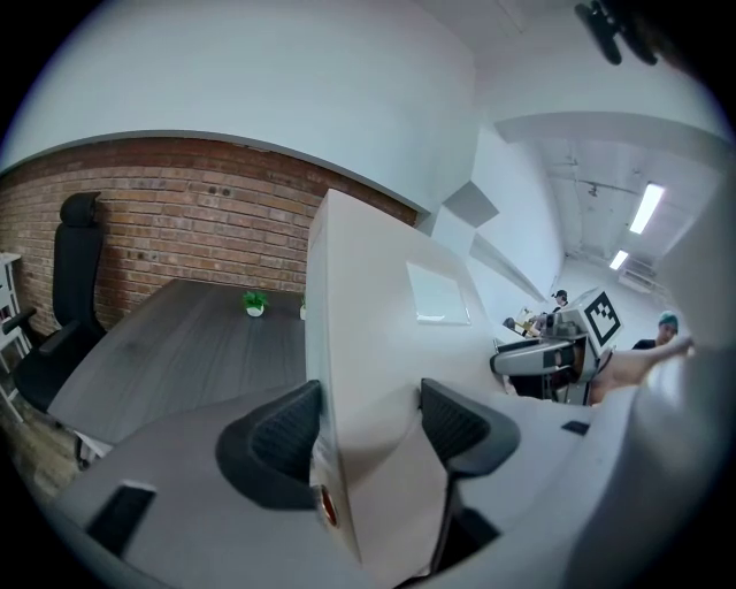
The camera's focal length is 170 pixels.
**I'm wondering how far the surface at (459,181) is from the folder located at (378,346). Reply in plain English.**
Straight-line distance, the folder located at (378,346) to the surface at (459,181): 107.2 centimetres.

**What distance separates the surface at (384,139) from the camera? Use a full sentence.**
The surface at (384,139) lies at roughly 68.7 centimetres from the camera.

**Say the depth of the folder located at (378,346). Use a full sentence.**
The folder located at (378,346) is at a depth of 9.8 centimetres.

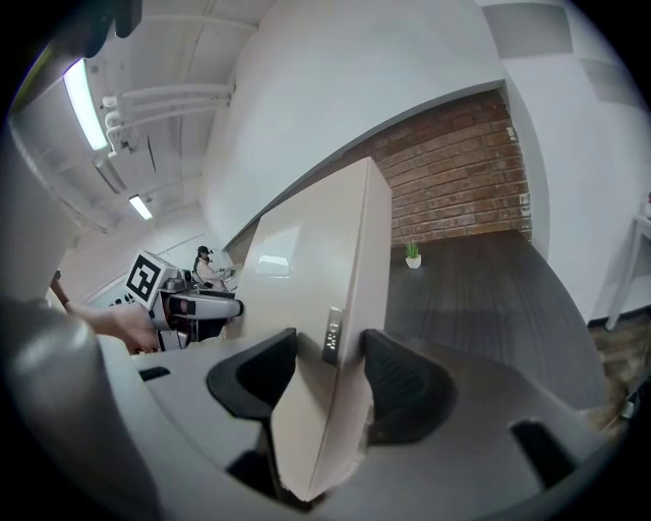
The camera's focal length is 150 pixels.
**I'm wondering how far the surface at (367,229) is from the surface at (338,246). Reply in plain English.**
Straight-line distance, the surface at (338,246) to the surface at (367,229): 2.5 centimetres.

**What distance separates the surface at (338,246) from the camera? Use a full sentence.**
The surface at (338,246) lies at roughly 11.1 centimetres from the camera.

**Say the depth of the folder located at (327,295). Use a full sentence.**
The folder located at (327,295) is at a depth of 10.3 centimetres.

